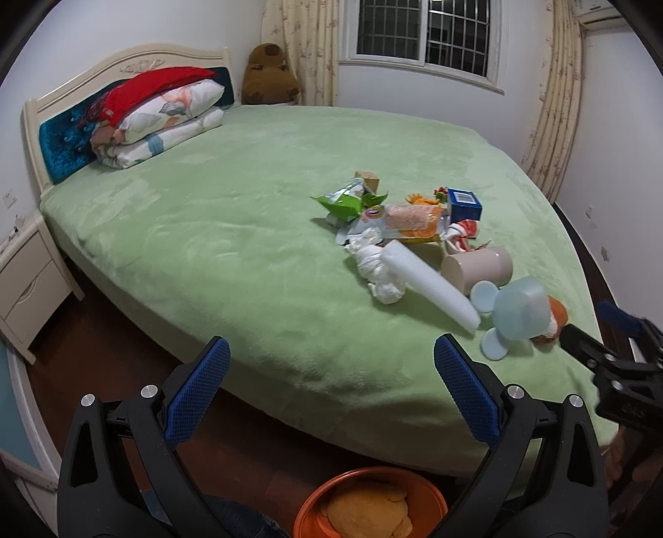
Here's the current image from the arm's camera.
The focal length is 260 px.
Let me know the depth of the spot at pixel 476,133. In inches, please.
47.3 in
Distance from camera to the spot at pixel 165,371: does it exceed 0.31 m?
Yes
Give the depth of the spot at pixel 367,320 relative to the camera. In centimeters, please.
23.5 cm
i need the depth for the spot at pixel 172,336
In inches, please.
12.5 in
